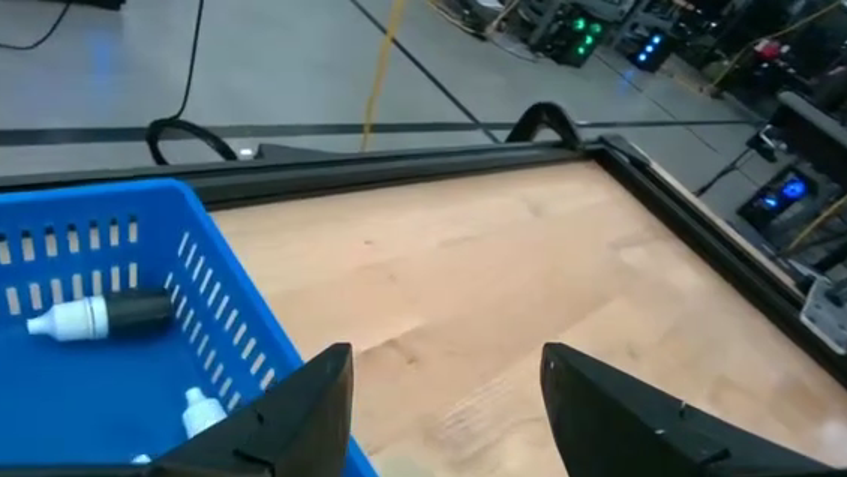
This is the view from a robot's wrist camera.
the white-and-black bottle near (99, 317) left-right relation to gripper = left
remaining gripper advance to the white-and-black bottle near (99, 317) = 7 centimetres
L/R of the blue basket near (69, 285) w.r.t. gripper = left
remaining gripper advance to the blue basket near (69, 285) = 8 centimetres
